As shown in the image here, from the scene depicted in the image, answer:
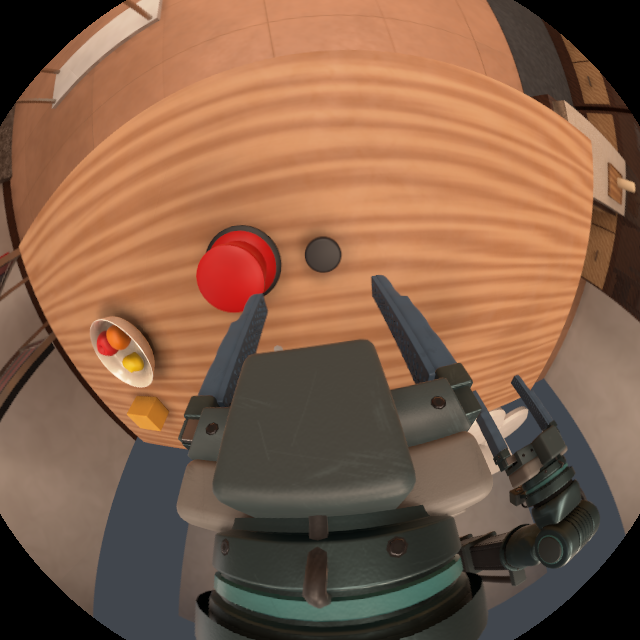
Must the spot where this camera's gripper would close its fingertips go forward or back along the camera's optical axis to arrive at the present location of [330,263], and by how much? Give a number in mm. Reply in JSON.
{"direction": "forward", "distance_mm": 94}

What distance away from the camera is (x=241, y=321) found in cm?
13.1

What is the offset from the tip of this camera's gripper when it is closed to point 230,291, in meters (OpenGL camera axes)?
(-0.100, 0.013, -0.075)

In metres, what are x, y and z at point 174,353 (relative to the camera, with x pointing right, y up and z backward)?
(-0.280, -0.064, -0.369)

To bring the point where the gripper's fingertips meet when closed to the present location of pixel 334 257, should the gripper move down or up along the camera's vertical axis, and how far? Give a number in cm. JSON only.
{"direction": "up", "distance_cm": 5.4}

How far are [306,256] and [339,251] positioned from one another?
39 millimetres

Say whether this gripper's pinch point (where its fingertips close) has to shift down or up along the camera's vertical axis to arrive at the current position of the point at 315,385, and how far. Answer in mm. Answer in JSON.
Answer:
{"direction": "down", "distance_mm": 32}

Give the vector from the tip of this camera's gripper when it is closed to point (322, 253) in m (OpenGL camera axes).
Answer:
(0.004, 0.058, -0.087)

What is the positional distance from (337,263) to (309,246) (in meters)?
0.039

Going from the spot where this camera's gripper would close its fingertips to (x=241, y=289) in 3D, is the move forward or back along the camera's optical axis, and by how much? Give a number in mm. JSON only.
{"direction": "forward", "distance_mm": 74}

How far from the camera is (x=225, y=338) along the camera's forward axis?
0.118m

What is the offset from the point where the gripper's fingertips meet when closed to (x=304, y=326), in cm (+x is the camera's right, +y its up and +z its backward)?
(-2.2, -3.0, -17.9)

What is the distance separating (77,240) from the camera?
225 millimetres

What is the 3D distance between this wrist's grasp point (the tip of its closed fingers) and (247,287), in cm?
10.9

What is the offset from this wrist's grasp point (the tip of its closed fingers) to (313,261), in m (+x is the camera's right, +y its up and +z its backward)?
(-0.006, 0.049, -0.091)

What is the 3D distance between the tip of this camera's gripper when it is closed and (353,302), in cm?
16.7

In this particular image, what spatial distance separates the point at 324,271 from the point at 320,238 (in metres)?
0.041

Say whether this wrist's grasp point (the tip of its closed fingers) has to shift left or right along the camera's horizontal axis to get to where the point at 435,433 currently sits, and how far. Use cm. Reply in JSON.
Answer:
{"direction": "right", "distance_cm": 3.1}

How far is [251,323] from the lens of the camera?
13.2 cm

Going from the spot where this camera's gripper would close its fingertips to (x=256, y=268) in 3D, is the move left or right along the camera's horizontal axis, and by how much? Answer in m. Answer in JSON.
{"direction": "left", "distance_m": 0.067}
